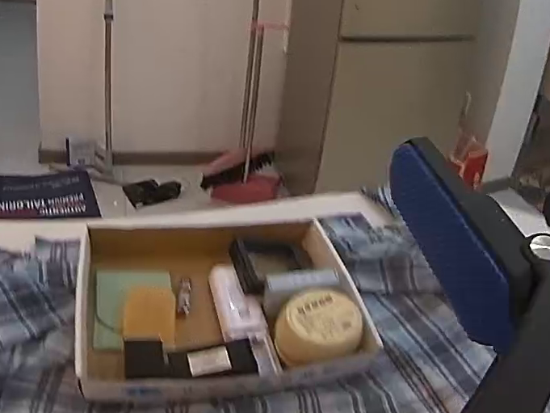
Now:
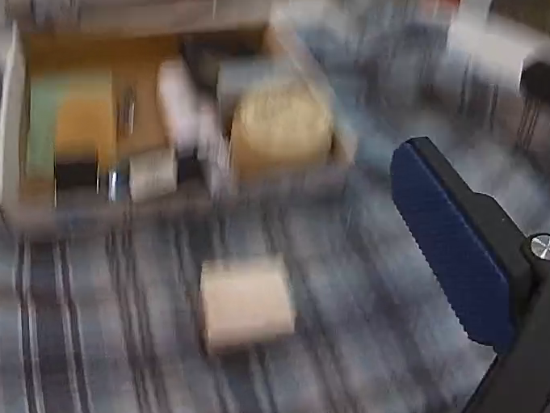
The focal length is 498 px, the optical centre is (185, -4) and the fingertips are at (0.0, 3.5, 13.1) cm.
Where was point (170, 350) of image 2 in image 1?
out of view
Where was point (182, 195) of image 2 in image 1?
[233, 375]
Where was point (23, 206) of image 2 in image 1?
[93, 375]
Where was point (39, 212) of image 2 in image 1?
[108, 382]
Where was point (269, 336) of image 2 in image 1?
out of view
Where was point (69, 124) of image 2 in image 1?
[134, 310]
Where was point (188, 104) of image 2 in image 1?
[238, 302]
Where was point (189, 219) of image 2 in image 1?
[237, 393]
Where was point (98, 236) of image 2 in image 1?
[160, 405]
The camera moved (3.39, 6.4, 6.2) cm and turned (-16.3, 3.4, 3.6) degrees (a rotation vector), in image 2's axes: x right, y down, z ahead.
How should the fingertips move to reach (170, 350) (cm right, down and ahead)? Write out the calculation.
Same point in image 1: out of view, so can't triangulate
Depth ≈ 22.8 cm
Right of the camera ≈ -0.8 cm
Down from the camera ≈ 19.9 cm
Offset = (right, down, depth) - fingertips = (-0.8, 19.9, 22.8) - (0.0, 3.5, 13.1) = (-0.8, 16.4, 9.7) cm
Between the fingers? no
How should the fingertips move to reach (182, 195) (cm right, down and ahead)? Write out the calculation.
Same point in image 1: (233, 375)
Lens distortion: too large to triangulate
Depth ≈ 29.5 cm
Right of the camera ≈ -0.1 cm
Down from the camera ≈ 12.6 cm
Offset = (right, down, depth) - fingertips = (-0.1, 12.6, 29.5) - (0.0, 3.5, 13.1) = (-0.1, 9.1, 16.4) cm
Between the fingers? no
